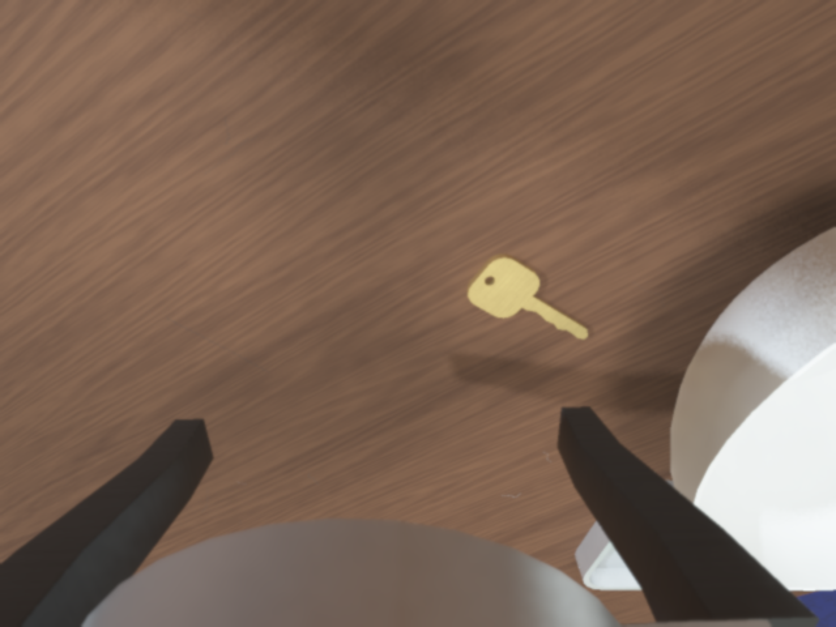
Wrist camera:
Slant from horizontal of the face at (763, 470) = 48°
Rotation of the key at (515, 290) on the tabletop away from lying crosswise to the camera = 34°
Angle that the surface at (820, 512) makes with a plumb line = 26°
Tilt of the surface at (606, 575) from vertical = 1°
